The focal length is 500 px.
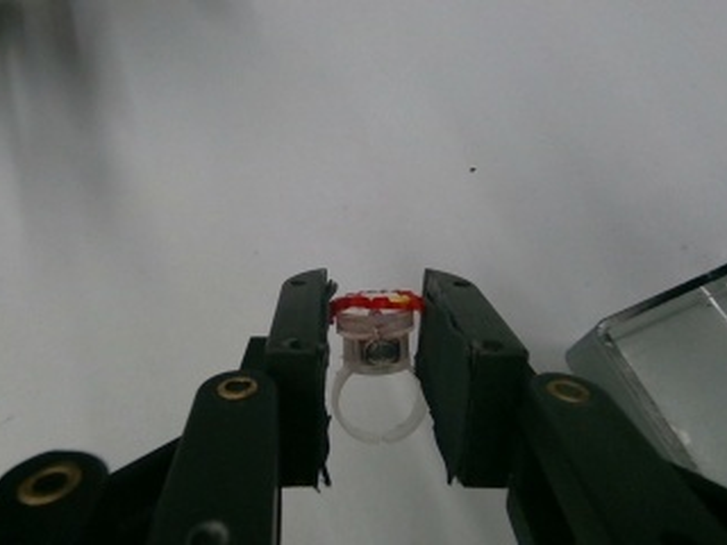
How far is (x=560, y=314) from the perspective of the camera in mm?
154

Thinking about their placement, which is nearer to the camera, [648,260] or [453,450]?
[453,450]

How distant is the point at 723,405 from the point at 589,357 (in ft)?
0.156

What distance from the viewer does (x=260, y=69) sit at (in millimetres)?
204

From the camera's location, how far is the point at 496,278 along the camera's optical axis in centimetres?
16.0

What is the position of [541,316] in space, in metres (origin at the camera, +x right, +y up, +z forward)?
(0.054, -0.013, 0.154)

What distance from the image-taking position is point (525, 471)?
2.72 inches

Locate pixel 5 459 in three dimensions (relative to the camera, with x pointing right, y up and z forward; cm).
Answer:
(-12.6, -6.6, 16.3)

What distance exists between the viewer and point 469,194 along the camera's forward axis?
0.172 meters

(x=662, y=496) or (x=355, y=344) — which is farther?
(x=355, y=344)

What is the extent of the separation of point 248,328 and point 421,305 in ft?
0.294

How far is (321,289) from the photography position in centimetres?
9.5

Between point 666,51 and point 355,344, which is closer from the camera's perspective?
point 355,344

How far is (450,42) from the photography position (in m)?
0.194

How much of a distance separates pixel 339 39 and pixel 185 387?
15.0cm

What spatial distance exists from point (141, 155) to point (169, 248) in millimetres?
47

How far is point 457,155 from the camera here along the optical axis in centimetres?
17.7

